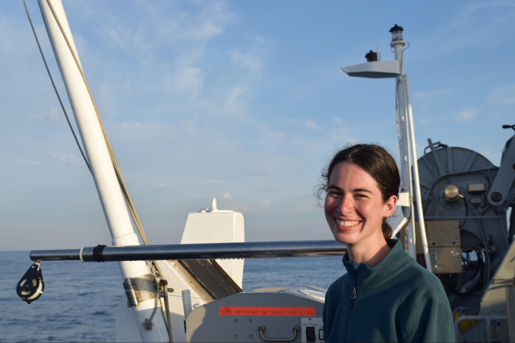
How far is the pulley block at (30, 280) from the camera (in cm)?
259.8
